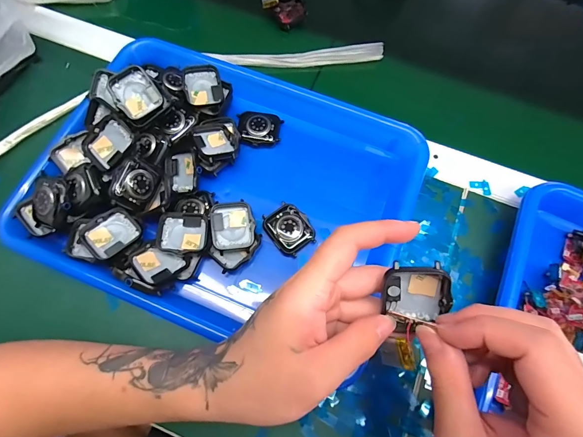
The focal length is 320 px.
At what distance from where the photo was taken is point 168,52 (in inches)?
13.90

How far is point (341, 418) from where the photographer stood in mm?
258

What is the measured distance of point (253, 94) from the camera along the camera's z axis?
0.337 meters

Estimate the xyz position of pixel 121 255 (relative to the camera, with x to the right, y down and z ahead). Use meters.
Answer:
(-0.144, 0.032, 0.265)

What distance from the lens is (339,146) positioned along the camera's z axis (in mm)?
341

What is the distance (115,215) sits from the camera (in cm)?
27.9

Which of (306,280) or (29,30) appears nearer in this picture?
(306,280)

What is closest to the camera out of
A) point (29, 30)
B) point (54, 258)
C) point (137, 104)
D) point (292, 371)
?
point (292, 371)

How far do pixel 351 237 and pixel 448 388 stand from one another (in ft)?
0.305

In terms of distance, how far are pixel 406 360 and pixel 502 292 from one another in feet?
0.430

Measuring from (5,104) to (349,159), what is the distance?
1.246 feet

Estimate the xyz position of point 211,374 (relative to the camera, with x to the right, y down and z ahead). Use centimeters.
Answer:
(-4.5, 8.8, 17.6)

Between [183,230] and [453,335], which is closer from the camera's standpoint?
[453,335]

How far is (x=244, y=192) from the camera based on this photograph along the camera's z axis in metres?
0.320

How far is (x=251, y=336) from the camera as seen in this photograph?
0.573 feet

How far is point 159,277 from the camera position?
263 millimetres

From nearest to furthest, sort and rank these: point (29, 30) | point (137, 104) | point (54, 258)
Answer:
point (54, 258)
point (137, 104)
point (29, 30)

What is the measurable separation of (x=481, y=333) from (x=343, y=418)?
15.4 centimetres

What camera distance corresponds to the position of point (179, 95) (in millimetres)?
321

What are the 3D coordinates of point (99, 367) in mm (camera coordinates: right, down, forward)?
(-119, 93, 192)

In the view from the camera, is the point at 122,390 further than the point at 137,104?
No

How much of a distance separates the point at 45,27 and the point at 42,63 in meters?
0.037

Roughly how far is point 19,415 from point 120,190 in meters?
0.166
